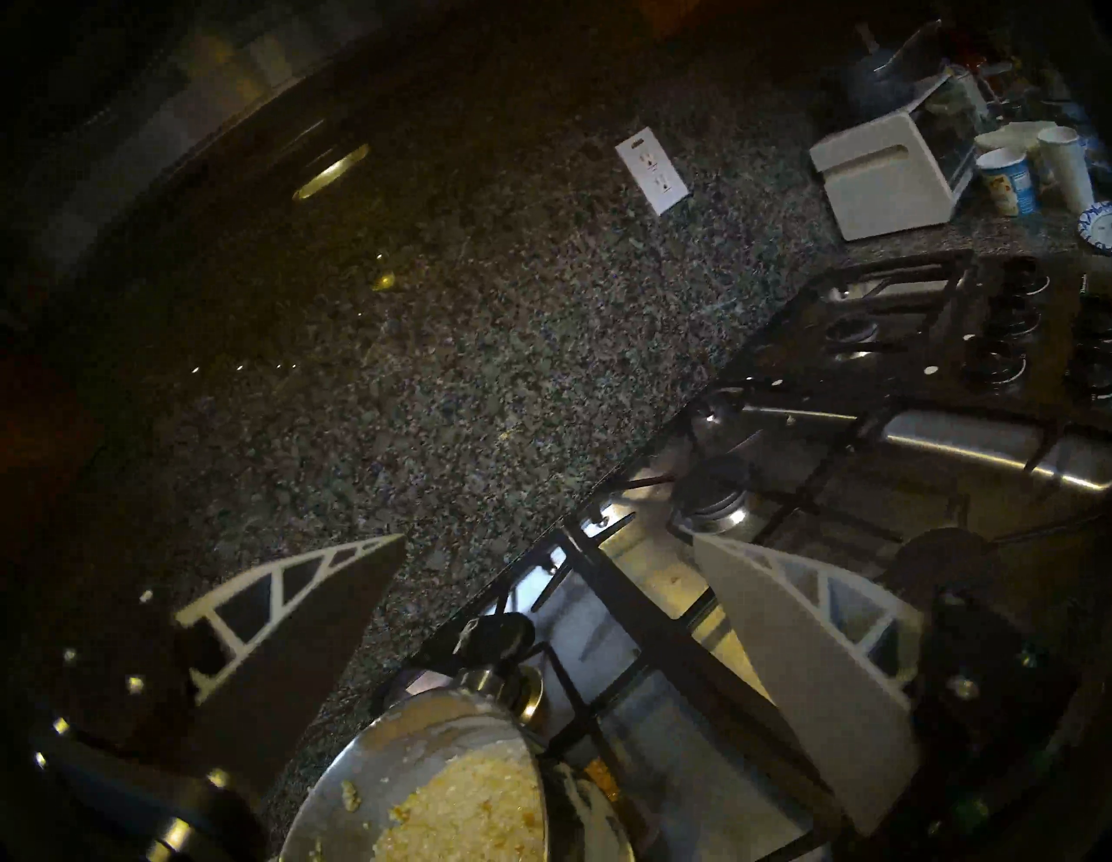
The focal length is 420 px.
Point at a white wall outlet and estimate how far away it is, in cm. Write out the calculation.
Pixel: (643, 154)
Edges: (631, 136), (674, 204)
Apparent size = sqrt((674 - 631)**2 + (204 - 136)**2) = 80 px
Real size ~ 11.1 cm
Distance from the camera = focal length * real size / apparent size = 420 * 11.1 / 80 = 58.3 cm
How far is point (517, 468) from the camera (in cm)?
56.3
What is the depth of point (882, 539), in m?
0.261
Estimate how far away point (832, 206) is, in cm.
67.0
